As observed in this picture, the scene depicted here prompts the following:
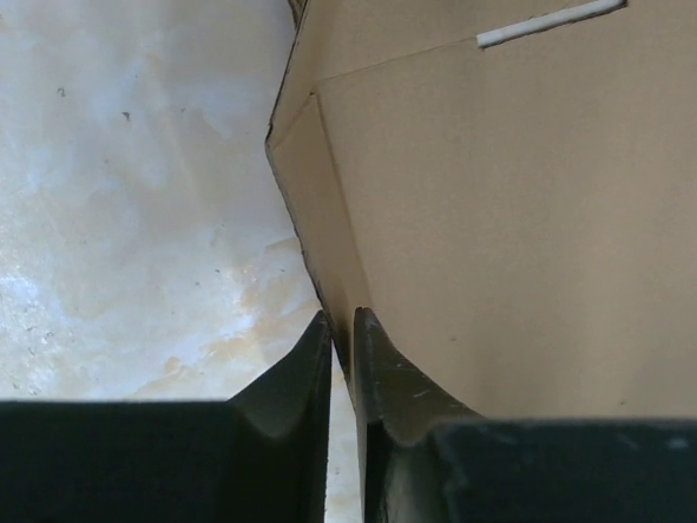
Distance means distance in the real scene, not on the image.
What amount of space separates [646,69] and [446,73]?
0.265ft

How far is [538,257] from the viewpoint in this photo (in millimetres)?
215

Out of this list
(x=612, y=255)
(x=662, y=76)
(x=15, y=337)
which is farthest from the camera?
(x=612, y=255)

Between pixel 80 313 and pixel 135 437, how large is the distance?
0.155 m

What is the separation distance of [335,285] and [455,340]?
0.063m

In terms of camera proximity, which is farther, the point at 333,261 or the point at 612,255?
the point at 612,255

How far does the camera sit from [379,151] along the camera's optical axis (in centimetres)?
18.2

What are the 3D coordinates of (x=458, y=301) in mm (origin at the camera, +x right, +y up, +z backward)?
(46, -17, -215)

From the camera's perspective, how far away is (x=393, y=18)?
0.165 metres

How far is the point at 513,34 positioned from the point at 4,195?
17.4cm

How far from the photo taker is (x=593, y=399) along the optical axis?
25.5 cm

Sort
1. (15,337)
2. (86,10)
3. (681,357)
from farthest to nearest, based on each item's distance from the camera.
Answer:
1. (681,357)
2. (15,337)
3. (86,10)

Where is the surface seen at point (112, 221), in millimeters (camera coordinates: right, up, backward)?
(-76, 13, -163)

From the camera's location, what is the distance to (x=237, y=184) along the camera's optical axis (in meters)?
0.170

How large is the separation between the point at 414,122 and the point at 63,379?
0.506 feet

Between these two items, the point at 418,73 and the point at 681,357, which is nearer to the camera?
the point at 418,73

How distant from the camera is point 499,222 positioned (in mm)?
204

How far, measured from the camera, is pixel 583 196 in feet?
0.681

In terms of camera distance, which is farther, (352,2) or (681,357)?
(681,357)

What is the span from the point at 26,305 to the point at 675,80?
9.79 inches

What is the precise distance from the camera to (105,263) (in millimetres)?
168

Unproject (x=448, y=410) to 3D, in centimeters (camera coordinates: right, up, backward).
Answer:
(1.5, -2.3, -7.8)

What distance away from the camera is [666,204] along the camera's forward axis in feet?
0.711
